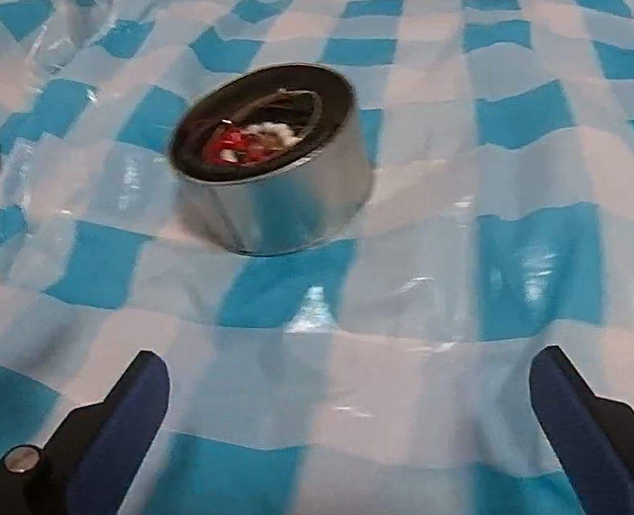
[request] Which one's further back, pixel x=624, y=446 or pixel x=460, y=81?
Options: pixel x=624, y=446 | pixel x=460, y=81
[reply] pixel x=460, y=81
[request] Which of pixel x=95, y=105 and pixel x=396, y=287 is at the greater distance from the camera?
Options: pixel x=396, y=287 | pixel x=95, y=105
[reply] pixel x=95, y=105
[request] If I drew a straight line from pixel x=323, y=489 to pixel x=95, y=105, how long would it be?
Options: 290 millimeters | 175 millimeters
[reply] 290 millimeters
[request] Pixel x=323, y=489 vs pixel x=555, y=89: is the first one farther from the camera?
Options: Yes | No
[reply] No
